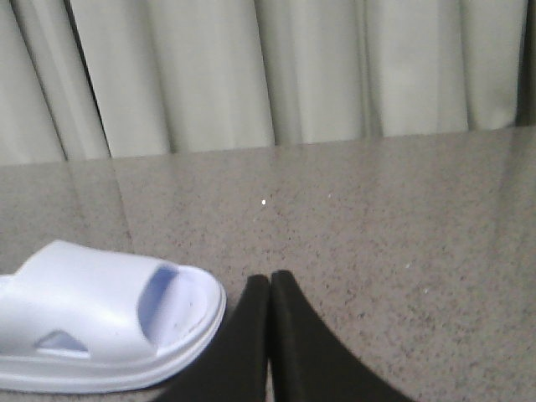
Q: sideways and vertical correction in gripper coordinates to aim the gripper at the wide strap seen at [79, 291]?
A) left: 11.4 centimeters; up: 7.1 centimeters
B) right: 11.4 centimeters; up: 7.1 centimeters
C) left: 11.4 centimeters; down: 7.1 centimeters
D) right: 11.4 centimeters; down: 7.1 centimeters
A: C
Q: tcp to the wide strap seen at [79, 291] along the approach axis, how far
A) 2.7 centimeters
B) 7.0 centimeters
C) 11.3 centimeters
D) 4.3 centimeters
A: C
